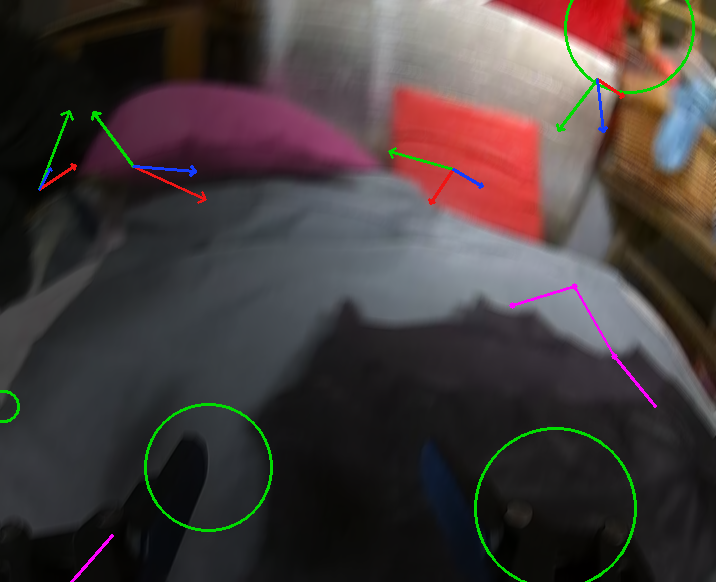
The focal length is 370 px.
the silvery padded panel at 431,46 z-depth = 75.5 centimetres
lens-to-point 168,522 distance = 6.0 centimetres
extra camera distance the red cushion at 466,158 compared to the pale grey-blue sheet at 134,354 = 51.8 centimetres
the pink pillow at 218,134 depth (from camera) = 41.1 centimetres
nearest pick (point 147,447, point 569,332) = point 147,447
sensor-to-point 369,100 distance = 84.5 centimetres
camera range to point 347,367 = 25.6 centimetres
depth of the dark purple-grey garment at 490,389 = 26.4 centimetres
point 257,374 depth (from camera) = 27.8 centimetres
